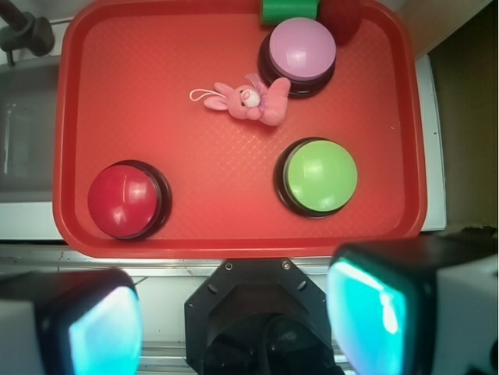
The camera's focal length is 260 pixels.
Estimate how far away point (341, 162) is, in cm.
25.4
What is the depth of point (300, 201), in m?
0.252
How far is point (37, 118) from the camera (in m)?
0.285
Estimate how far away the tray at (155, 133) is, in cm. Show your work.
True size ≈ 40.5 cm
Edge pixels: (56, 129), (421, 129)
Apparent size = 421 - 56 = 365 px
Depth = focal length × true size / apparent size = 260 × 40.5 / 365 = 28.8 cm
